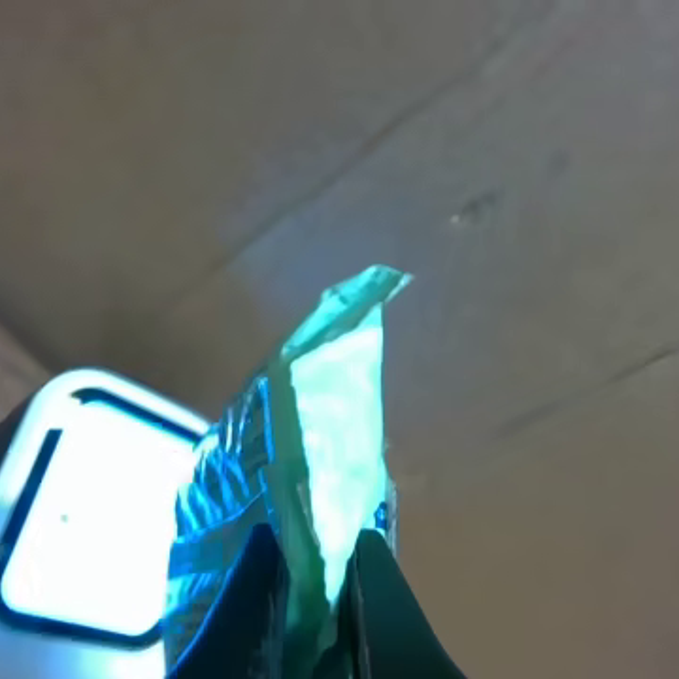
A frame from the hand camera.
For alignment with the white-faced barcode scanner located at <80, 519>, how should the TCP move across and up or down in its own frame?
Left by 0.090 meters; down by 0.075 meters.
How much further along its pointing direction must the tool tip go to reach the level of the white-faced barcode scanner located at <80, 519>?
0.094 meters.
